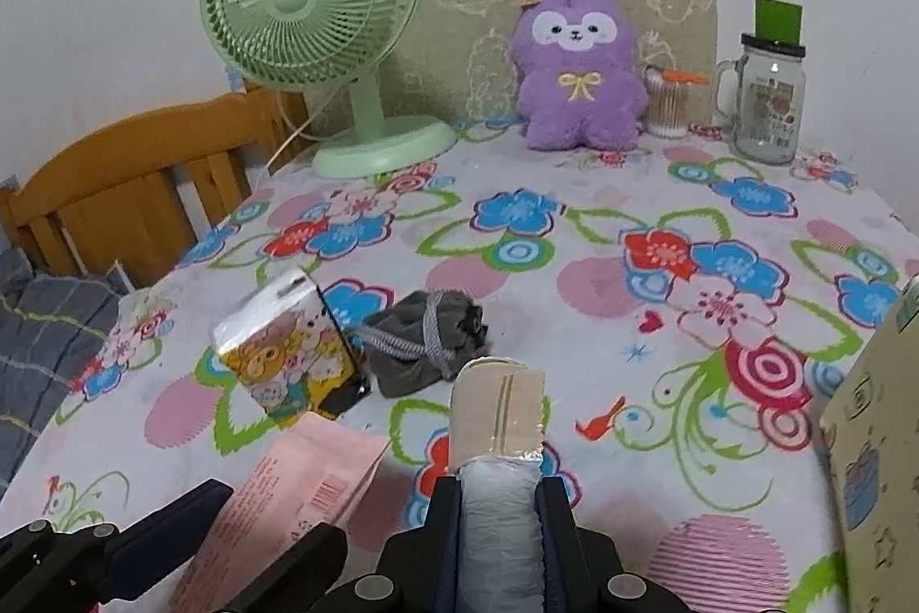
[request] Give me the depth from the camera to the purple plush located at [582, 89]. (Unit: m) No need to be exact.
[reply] 0.44
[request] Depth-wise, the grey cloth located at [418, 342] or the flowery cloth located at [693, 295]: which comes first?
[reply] grey cloth
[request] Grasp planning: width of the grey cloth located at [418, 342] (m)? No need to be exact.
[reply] 0.06
